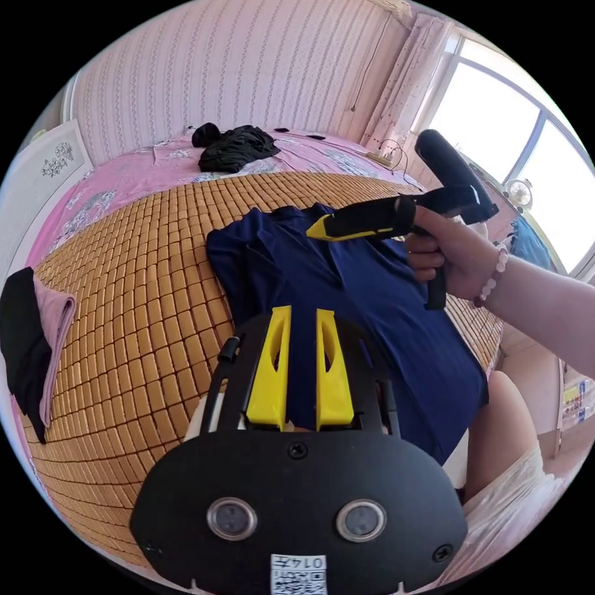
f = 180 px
**depth of the spot at (397,183) relative to the spot at (166,193), how much more
A. 49 in
B. 17 in
C. 34 in
D. 24 in**
B

**I'm trying to figure out if the spot at (309,322) or the spot at (166,241) is closer to the camera. Which?
A. the spot at (309,322)
B. the spot at (166,241)**
A

**Estimate depth: the spot at (284,296).
A. 3 in
B. 6 in
C. 19 in
D. 11 in**
D

**Which is more close to camera, the spot at (299,467) or the spot at (423,270)?
A. the spot at (423,270)
B. the spot at (299,467)**
B

**What's the length of the vector from the spot at (397,183) to the spot at (299,467)?
A. 47 in
B. 31 in
C. 70 in
D. 21 in**
A

**Let me check the distance from the spot at (423,270) to the spot at (166,193).
A. 25 in
B. 15 in**
A

